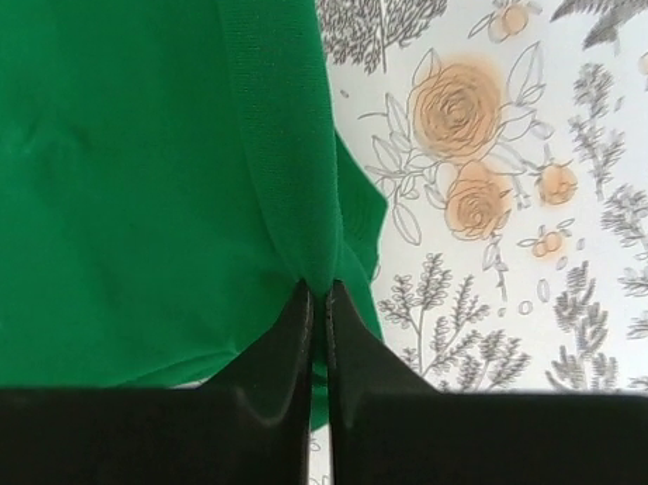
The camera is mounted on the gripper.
(1) The green cloth near (115, 169): left or right of the hand?
Solution: left
(2) how far away is the green cloth near (115, 169) from the camera in this shot
A rough figure will do.
Solution: approximately 190 mm
